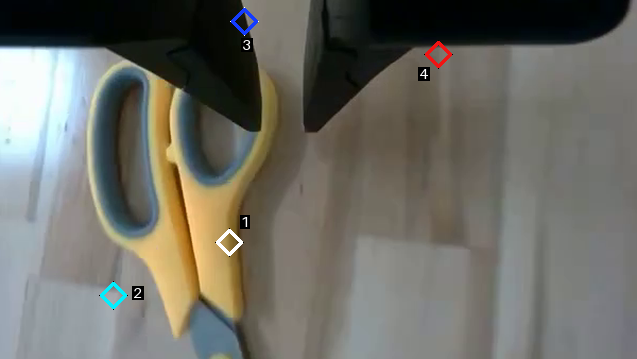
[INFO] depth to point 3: 8.8 cm
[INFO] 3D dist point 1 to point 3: 6.9 cm
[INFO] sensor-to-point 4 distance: 11.1 cm
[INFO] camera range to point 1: 11.6 cm
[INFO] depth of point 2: 12.7 cm
